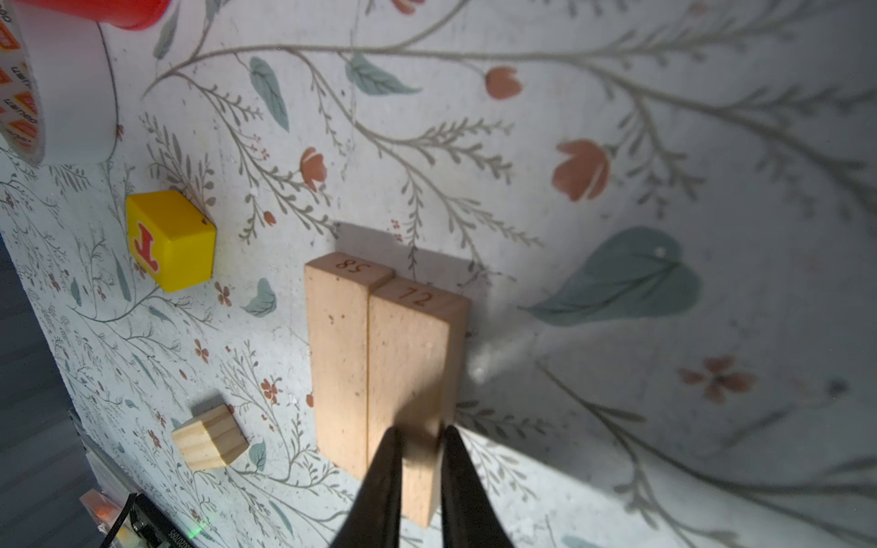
For a narrow frame that holds only half the photo, right or left, which half should go in so the tape roll is included? left
If the camera rolled a half turn around its lens axis, which side of the image would the tape roll be on, left or right? right
